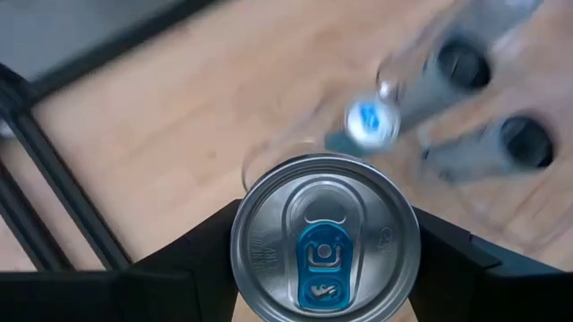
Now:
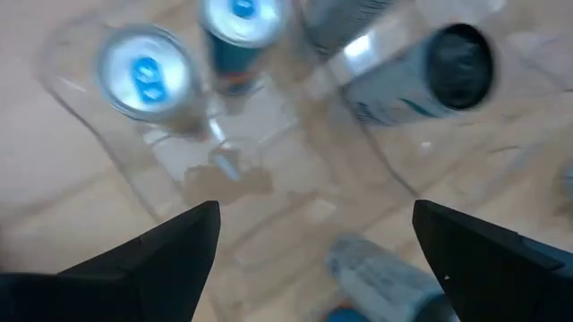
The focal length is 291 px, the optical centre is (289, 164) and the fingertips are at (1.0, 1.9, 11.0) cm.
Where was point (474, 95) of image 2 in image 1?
[541, 160]
